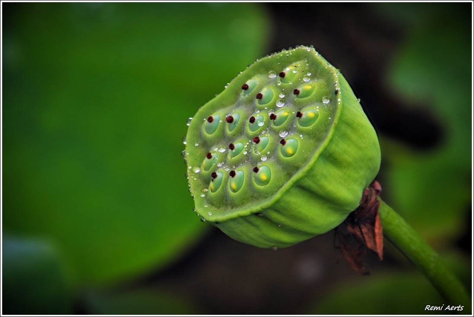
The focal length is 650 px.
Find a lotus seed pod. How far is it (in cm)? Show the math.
Pixel: (281, 152)
Opposite edges: (218, 227), (344, 78)
Apparent size = √((344 − 218)² + (227 − 78)²) = 195 px
Physical size ≈ 8.4 cm
Depth = focal length × physical size ÷ apparent size = 650 × 8.4 ÷ 195 = 28.0 cm
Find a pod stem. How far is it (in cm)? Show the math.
Pixel: (422, 257)
Opposite edges: (379, 198), (469, 310)
Apparent size = √((469 − 379)² + (310 − 198)²) = 144 px
Physical size ≈ 6.7 cm
Depth = focal length × physical size ÷ apparent size = 650 × 6.7 ÷ 144 = 30.2 cm
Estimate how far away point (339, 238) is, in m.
0.32
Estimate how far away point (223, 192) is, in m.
0.28
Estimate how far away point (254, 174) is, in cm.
27.4
